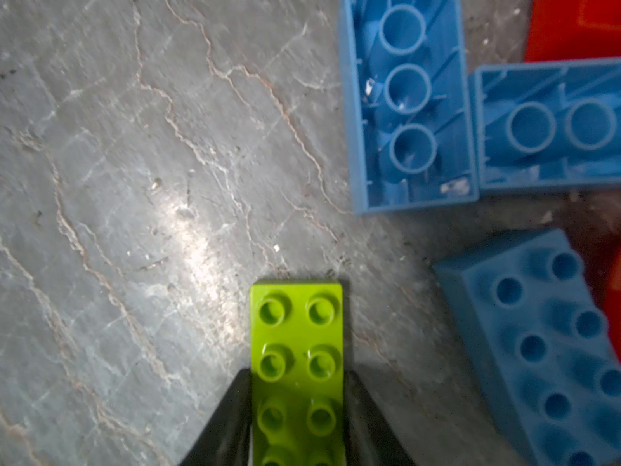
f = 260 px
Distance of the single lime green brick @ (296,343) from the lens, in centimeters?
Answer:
approx. 8.6 centimeters
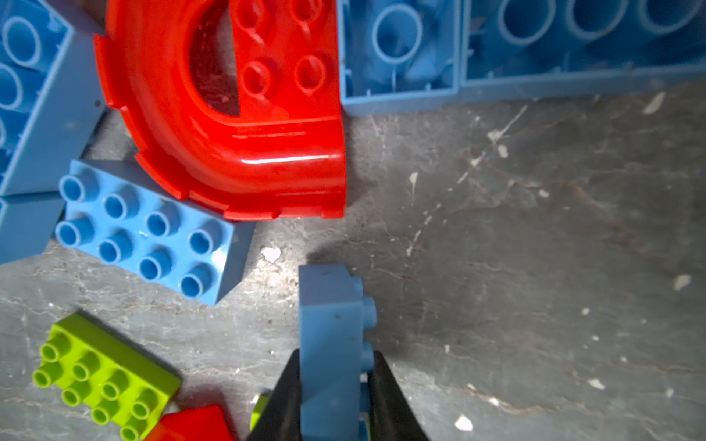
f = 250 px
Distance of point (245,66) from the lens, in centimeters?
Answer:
approx. 7.1 centimeters
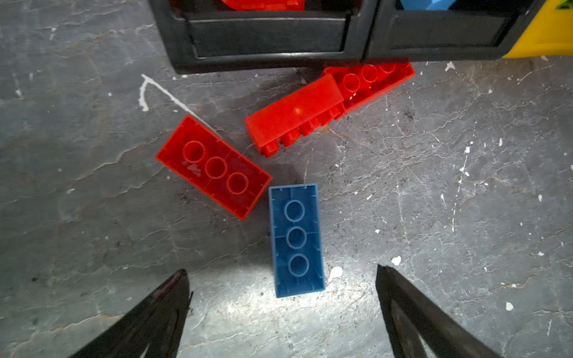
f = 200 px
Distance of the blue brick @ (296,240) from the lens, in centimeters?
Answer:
approx. 13.2 centimeters
